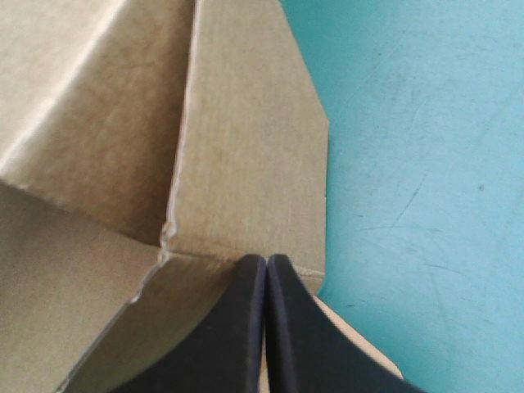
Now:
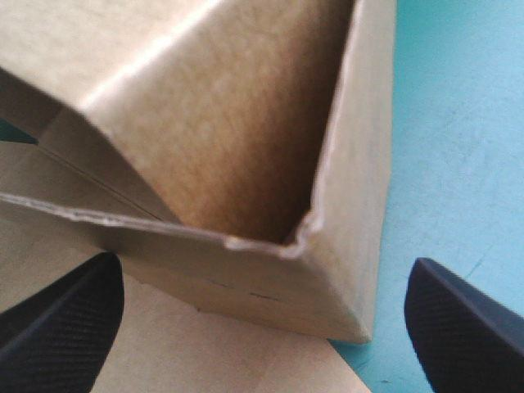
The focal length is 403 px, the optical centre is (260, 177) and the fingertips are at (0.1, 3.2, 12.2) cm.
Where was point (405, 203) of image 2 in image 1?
[348, 149]
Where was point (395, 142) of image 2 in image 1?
[331, 93]
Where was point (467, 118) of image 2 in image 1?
[391, 57]
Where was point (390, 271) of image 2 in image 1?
[342, 212]
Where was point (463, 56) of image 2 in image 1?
out of view
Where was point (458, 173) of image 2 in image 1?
[390, 113]
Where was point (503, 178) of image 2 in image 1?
[430, 111]
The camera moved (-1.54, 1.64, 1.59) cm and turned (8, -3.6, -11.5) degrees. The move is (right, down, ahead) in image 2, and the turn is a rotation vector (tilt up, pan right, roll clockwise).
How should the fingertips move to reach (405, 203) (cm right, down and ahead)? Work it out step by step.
Same point in image 1: (348, 149)
Lens distortion: small
With the camera's turn undone = (348, 149) rotated by (-8, 3.6, 11.5) degrees = (373, 226)
Disparity in x = 373 - 405 = -32 px
Pixels from centre = 373 - 260 = 113 px
Depth = (focal length × move right - pixels from centre × move ahead) / disparity = (403 × (-1.54) - 113 × 1.59) / (-32) = (-620.62 - 179.67) / (-32) = -800.29 / (-32) = 25.0 cm
Right of the camera = (x - centre x) × depth / focal length = (405 - 260) × 25.0 / 403 = 9.0 cm
Down from the camera = (y - centre y) × depth / focal length = (203 - 177) × 25.0 / 403 = 1.6 cm
Offset = (right, down, depth) - fingertips = (9.0, 1.6, 25.0) - (0.1, 3.2, 12.2) = (8.9, -1.6, 12.8) cm
Between the fingers? no
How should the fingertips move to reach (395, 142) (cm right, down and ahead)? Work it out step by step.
Same point in image 1: (331, 93)
Lens distortion: small
With the camera's turn undone = (331, 93) rotated by (-8, 3.6, 11.5) degrees = (366, 168)
Disparity in x = 366 - 395 = -29 px
Pixels from centre = 366 - 260 = 106 px
Depth = (focal length × move right - pixels from centre × move ahead) / disparity = (403 × (-1.54) - 106 × 1.59) / (-29) = (-620.62 - 168.54) / (-29) = -789.16 / (-29) = 27.2 cm
Right of the camera = (x - centre x) × depth / focal length = (395 - 260) × 27.2 / 403 = 9.1 cm
Down from the camera = (y - centre y) × depth / focal length = (142 - 177) × 27.2 / 403 = -2.4 cm
Offset = (right, down, depth) - fingertips = (9.1, -2.4, 27.2) - (0.1, 3.2, 12.2) = (9.0, -5.6, 15.0) cm
Between the fingers? no
